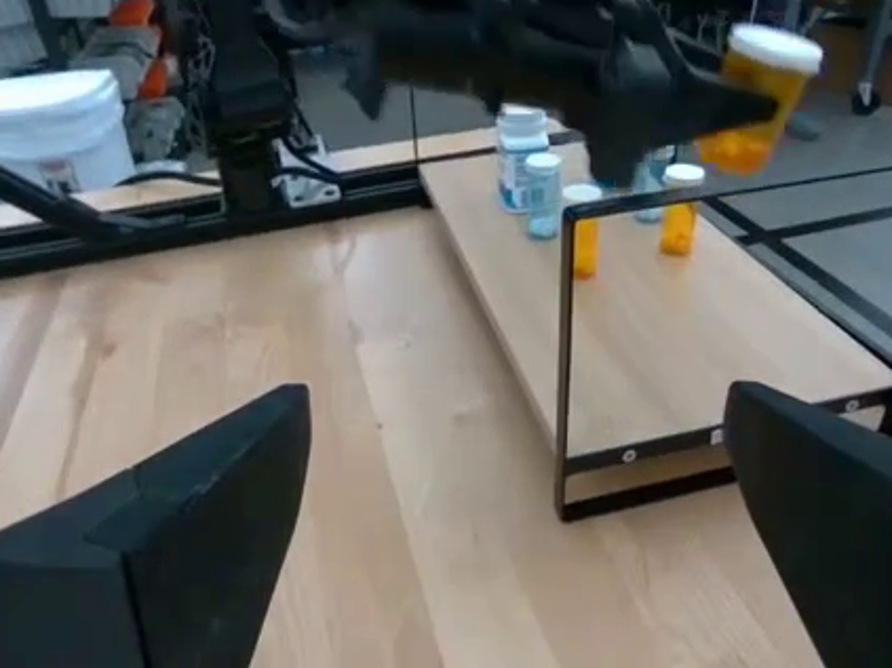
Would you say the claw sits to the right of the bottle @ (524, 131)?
no
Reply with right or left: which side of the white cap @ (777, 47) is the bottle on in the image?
left
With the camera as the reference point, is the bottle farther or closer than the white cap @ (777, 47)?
farther
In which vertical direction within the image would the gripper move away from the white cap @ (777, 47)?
down
